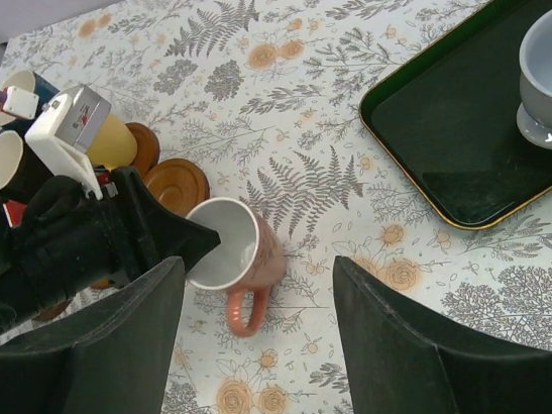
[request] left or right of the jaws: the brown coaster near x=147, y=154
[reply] left
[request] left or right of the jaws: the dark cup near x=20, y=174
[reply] left
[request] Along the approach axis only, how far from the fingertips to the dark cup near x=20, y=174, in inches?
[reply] approx. 9.9 in
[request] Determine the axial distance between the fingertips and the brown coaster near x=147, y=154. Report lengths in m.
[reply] approx. 0.320 m
